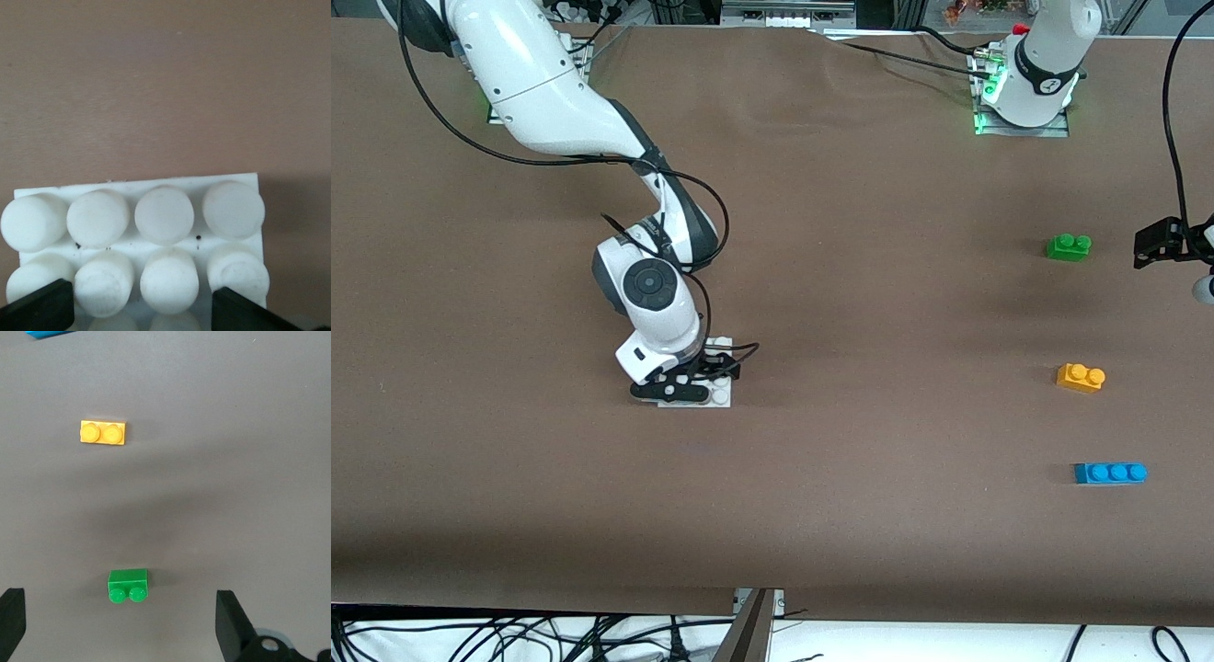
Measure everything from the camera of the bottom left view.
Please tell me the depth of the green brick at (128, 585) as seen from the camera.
It's about 51 cm away.
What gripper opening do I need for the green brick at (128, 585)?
6 cm wide.
